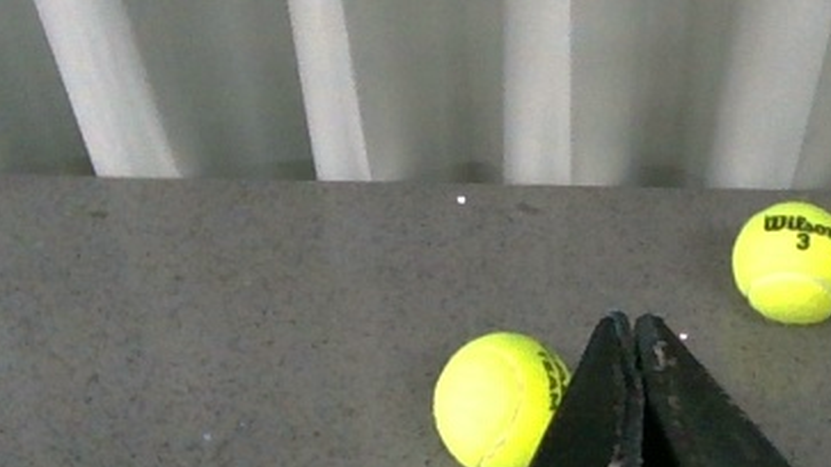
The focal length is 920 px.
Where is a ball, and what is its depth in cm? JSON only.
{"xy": [502, 385], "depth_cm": 40.3}
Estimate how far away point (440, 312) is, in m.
0.526
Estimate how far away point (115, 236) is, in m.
0.571
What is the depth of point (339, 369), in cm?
48.6
